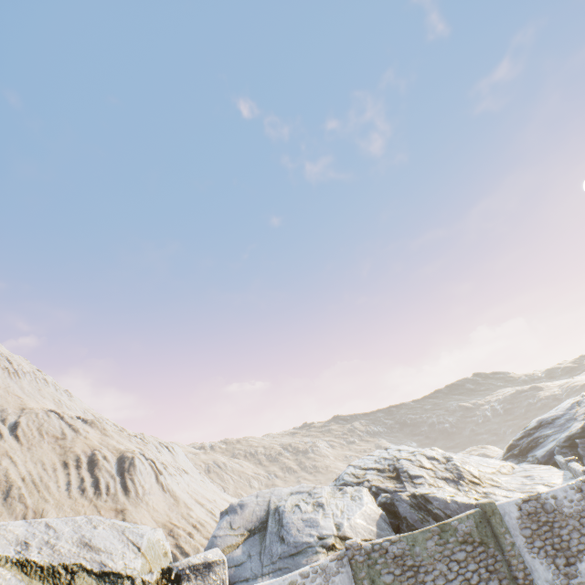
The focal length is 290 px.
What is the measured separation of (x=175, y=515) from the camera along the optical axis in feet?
101

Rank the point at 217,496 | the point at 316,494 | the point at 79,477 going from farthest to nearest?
the point at 217,496 → the point at 79,477 → the point at 316,494

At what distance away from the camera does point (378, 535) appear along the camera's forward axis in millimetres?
14734

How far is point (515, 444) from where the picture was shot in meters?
31.2

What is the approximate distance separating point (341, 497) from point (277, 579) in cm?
694

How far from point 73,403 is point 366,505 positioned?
214 ft

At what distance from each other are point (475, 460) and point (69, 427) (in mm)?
50912

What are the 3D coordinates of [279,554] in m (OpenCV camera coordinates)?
(-0.60, 11.93, 13.33)

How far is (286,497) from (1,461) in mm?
32220

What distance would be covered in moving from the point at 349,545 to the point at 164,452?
68.4 metres

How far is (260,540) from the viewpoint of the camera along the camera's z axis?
14914 mm

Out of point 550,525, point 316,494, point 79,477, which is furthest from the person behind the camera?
point 79,477

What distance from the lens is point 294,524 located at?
14.7 meters

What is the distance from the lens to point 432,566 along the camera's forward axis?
12.0 metres

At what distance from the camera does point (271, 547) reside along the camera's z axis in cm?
1396

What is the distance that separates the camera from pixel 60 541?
36.0ft

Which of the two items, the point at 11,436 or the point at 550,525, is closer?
the point at 550,525

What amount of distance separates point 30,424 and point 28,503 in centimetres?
1608

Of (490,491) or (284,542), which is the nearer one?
(284,542)

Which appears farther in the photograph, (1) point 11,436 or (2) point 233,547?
(1) point 11,436

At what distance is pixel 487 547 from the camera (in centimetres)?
1230

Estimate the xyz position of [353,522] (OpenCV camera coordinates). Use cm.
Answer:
(303, 1145, 1456)

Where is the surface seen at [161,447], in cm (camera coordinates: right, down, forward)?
(-3058, 3612, 6819)
